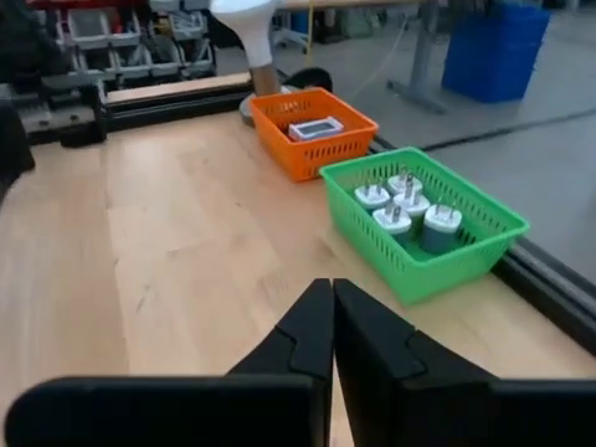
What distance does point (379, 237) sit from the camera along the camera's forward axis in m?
0.322

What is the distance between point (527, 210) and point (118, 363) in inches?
80.79

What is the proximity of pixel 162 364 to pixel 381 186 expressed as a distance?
0.841 feet

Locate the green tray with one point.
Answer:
[428, 224]

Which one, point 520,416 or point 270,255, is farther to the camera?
point 270,255

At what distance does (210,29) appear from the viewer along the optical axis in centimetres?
219.0

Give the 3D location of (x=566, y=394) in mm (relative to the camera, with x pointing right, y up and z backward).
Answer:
(23, -15, -34)

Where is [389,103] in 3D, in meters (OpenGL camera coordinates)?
(0.686, 0.903, -3.037)

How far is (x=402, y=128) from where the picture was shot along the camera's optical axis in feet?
8.781

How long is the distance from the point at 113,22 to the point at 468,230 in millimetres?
2121

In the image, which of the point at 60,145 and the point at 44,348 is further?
the point at 60,145

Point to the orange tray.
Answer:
(314,133)

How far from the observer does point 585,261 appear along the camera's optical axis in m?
1.633

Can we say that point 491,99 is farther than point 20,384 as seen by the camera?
Yes

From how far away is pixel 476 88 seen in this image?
3.034 meters

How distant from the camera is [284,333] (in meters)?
0.072

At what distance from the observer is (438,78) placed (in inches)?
135.67

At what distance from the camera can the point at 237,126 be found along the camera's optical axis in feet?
2.000

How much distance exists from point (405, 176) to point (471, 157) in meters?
2.165
